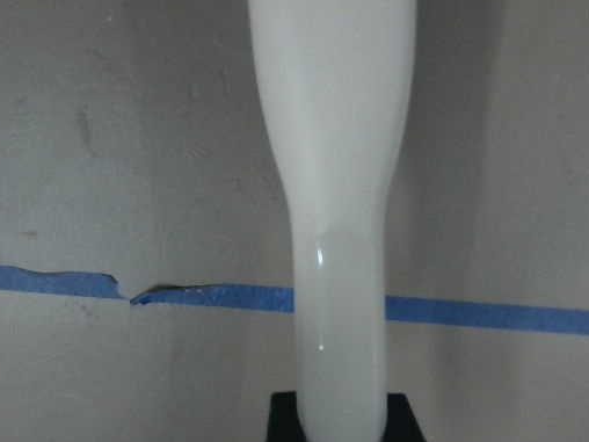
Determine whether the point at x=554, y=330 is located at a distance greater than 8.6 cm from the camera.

Yes

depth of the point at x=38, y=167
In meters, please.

Close to 0.189 m.

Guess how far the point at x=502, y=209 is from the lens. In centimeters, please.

It's roughly 18.3 cm from the lens.

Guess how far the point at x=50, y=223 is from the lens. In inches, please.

It's about 7.7 in away.

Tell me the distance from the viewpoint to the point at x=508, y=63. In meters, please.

About 0.169 m from the camera.

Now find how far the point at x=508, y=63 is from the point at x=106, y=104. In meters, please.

Close to 0.132 m.

